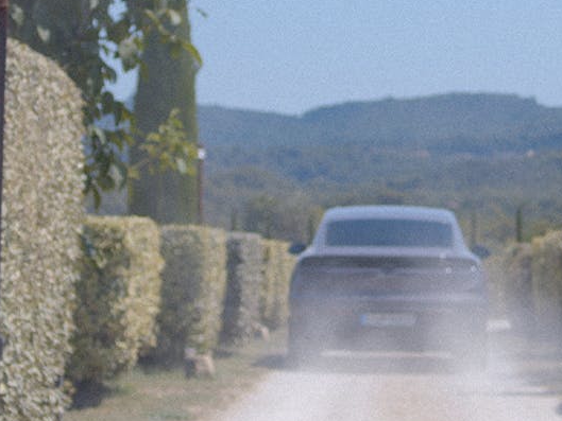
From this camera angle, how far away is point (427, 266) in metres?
16.5

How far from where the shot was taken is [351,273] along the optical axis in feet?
54.5

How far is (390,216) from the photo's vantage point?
58.8ft

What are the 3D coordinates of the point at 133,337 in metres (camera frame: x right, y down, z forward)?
(-1.35, 1.17, 15.34)

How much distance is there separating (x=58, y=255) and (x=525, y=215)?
63277 millimetres

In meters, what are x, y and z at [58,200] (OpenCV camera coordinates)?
(-1.32, -0.06, 9.93)

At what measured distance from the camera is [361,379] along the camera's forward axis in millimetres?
16887

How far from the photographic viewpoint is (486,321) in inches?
662

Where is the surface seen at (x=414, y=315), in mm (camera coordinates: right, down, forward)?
(1328, 1040, 16505)

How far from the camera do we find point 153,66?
23794 mm

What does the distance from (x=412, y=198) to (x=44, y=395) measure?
6789 centimetres

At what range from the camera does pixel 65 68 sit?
38.6 ft

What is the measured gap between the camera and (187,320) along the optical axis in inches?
720

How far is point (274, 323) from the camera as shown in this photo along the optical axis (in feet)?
97.1
